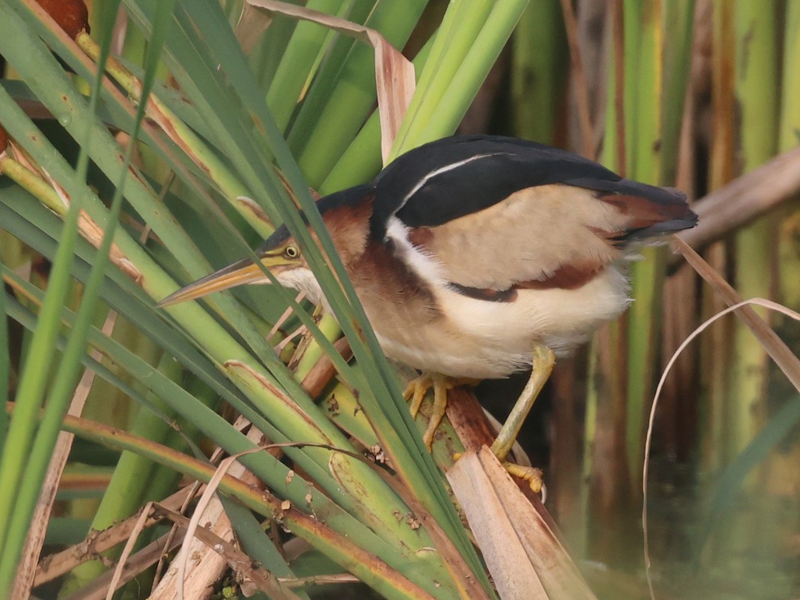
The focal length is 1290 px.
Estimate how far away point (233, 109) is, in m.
0.41
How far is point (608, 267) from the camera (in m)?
0.58
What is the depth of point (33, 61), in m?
0.52
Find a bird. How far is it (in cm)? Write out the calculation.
Pixel: (479, 261)
Edges: (162, 303), (692, 224)
Size in pixels = sqrt((692 - 162)^2 + (303 - 224)^2) = 536 px
Actual size ≈ 24.0 cm
Depth = focal length * actual size / size in pixels = 1290 * 24.0 / 536 = 57.8 cm
